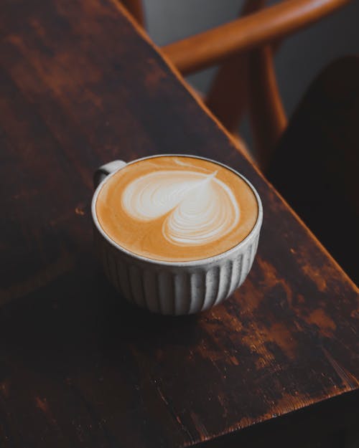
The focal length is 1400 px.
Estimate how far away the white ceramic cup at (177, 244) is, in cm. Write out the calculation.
Edges: (93, 221), (262, 221)
True size ≈ 9.9 cm
Size in pixels = 262 - 93 = 169 px
Distance from the camera = focal length * true size / size in pixels = 1400 * 9.9 / 169 = 82.0 cm
